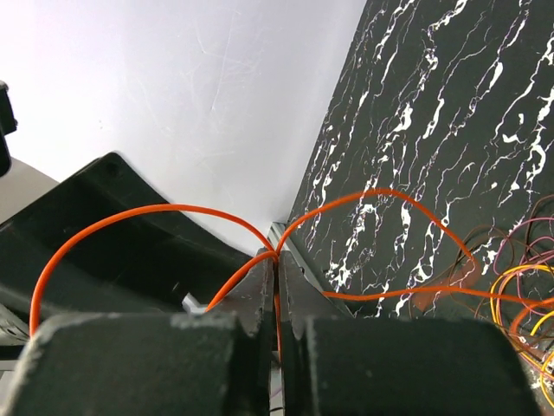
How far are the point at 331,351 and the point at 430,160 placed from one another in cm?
43.9

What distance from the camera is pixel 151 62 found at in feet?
2.032

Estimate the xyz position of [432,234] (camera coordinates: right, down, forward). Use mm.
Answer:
(182, 27, 405)

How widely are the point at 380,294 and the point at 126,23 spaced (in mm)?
608

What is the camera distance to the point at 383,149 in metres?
0.512

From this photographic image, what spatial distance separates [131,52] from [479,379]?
0.708 metres

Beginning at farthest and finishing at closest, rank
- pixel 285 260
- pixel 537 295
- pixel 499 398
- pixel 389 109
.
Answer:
pixel 389 109 → pixel 537 295 → pixel 285 260 → pixel 499 398

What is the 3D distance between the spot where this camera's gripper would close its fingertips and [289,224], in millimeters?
621

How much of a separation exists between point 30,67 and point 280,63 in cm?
44.5

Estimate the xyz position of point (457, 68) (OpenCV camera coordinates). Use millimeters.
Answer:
(215, -173, 408)

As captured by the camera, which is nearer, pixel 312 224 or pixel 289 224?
pixel 312 224

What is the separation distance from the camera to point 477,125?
37.1 centimetres

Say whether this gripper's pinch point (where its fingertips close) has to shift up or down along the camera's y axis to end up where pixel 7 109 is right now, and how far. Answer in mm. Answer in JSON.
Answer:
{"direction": "up", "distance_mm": 66}

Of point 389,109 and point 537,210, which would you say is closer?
point 537,210

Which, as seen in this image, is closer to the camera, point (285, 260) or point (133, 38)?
point (285, 260)

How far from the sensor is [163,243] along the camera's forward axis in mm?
163

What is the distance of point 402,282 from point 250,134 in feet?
1.497

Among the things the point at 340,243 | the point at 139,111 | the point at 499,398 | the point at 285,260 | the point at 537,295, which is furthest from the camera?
the point at 139,111

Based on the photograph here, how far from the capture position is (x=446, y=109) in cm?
41.3

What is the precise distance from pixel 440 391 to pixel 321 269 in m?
0.597

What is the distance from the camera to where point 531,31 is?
333 mm

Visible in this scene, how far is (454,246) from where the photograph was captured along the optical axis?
37.5 cm

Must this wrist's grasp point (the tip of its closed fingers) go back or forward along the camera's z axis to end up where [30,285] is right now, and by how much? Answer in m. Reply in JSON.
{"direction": "back", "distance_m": 0.020}

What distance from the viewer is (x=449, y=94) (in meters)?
0.413

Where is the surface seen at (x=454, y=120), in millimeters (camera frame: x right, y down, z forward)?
(208, -109, 400)

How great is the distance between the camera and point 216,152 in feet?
2.411

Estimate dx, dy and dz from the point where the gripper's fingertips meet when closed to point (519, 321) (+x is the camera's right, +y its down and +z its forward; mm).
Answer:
(217, 80, 152)
